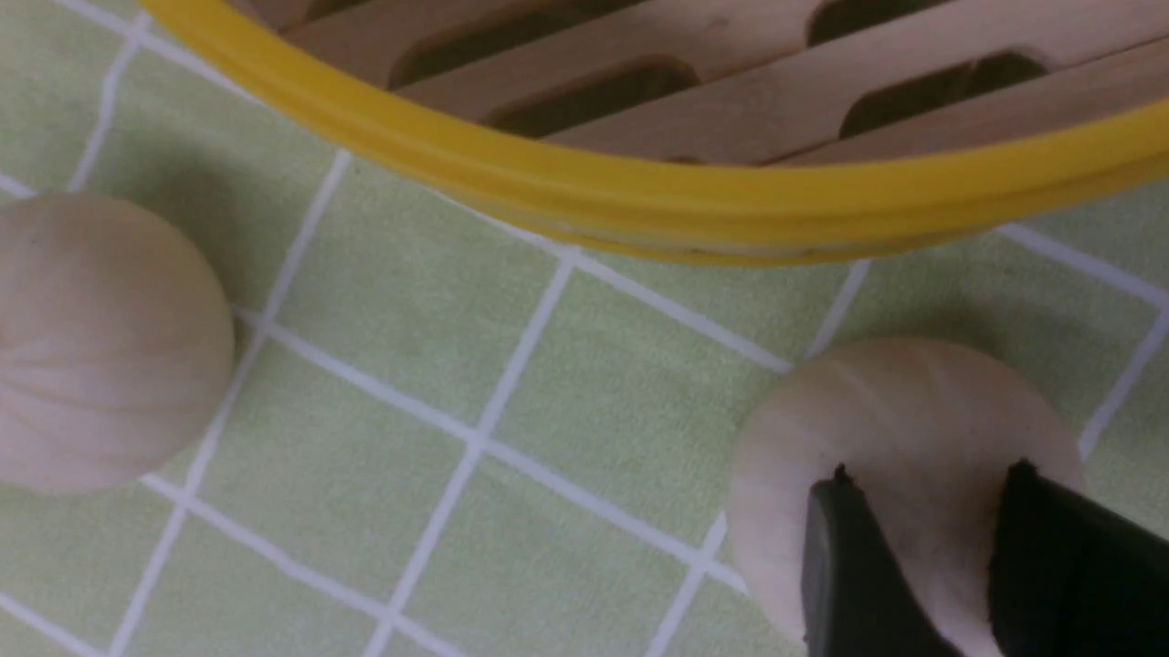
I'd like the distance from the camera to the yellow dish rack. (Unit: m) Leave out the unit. 0.090
